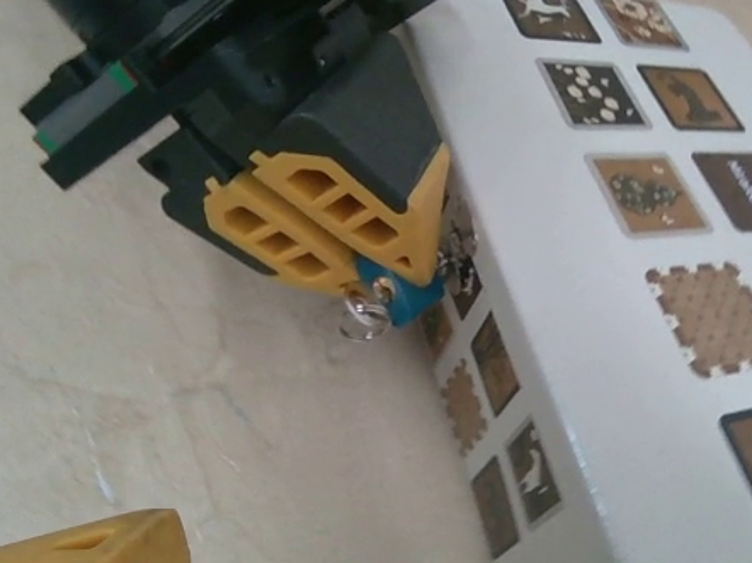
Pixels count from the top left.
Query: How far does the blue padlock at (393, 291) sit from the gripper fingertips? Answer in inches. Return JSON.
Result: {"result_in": 4}
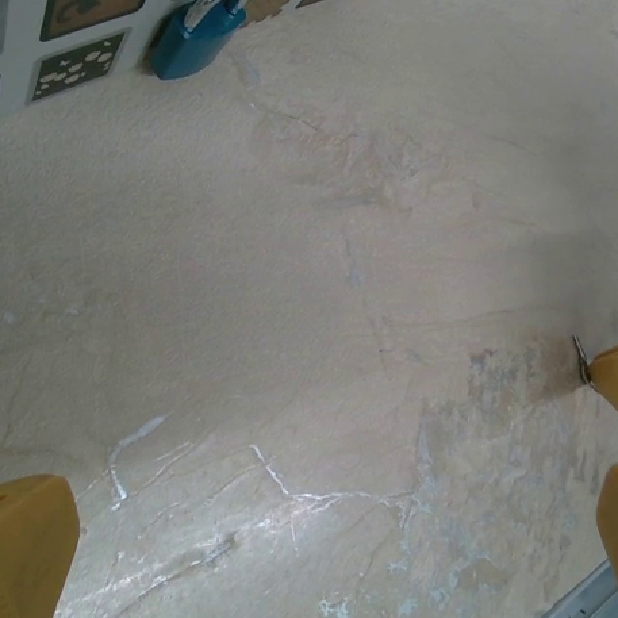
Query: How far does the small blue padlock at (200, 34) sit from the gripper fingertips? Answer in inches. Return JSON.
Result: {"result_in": 5}
